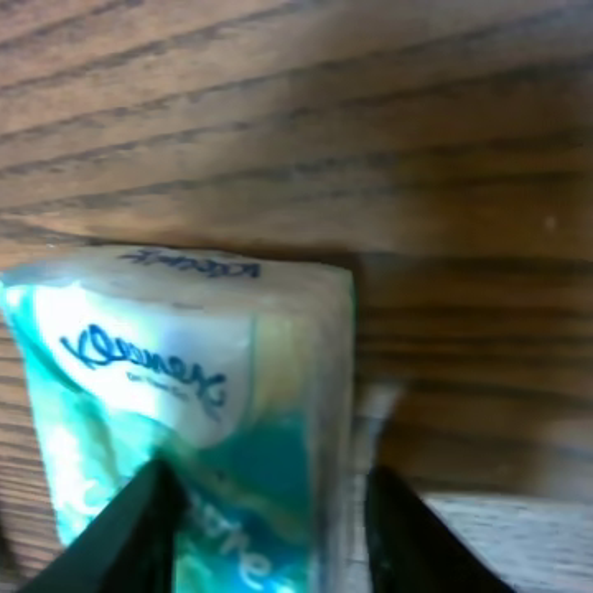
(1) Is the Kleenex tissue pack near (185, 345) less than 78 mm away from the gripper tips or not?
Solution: yes
